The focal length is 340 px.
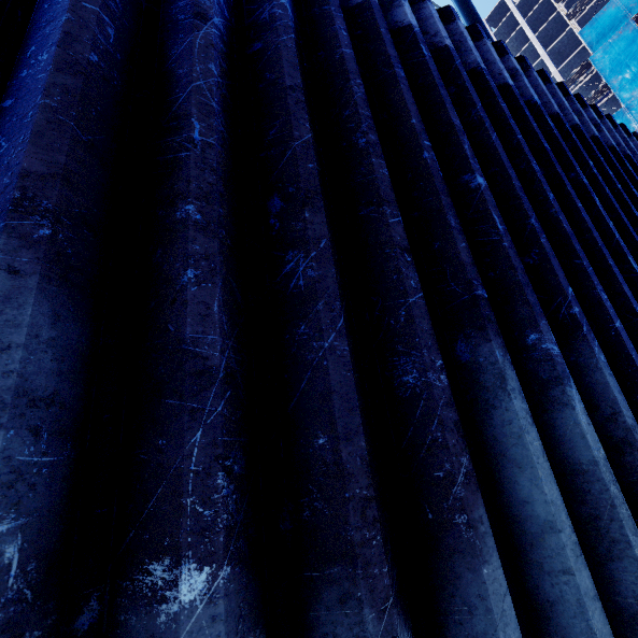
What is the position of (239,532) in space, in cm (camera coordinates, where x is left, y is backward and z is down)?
(23, -99, 61)

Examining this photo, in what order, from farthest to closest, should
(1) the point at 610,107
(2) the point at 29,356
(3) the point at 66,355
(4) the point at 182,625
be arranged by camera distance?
(1) the point at 610,107
(3) the point at 66,355
(2) the point at 29,356
(4) the point at 182,625

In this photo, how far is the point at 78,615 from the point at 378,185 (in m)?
2.04

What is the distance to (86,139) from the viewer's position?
4.12ft

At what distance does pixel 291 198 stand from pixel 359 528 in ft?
4.47

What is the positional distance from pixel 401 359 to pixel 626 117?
49.3 m

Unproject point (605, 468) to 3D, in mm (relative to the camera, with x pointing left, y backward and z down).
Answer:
(-1471, -1791, 767)

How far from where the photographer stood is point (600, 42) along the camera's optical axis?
40.4 meters

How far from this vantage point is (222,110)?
5.43 feet

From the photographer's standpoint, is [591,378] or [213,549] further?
[591,378]

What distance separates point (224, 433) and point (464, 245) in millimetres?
1734

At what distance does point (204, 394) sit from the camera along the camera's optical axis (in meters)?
1.05

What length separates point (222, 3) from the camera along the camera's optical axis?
81.9 inches

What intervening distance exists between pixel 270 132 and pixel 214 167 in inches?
21.8

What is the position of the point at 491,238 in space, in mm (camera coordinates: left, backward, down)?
(-1174, -2350, -554)

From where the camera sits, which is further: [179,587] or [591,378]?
[591,378]

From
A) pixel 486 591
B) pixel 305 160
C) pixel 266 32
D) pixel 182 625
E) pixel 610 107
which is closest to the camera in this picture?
pixel 182 625

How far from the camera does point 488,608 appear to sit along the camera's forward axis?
3.91 ft

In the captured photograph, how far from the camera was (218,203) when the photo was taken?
1.38 metres

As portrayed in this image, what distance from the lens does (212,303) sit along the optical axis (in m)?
1.18

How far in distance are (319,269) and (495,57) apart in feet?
15.1

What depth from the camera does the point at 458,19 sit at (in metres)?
4.16

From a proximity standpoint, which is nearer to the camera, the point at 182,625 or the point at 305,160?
the point at 182,625
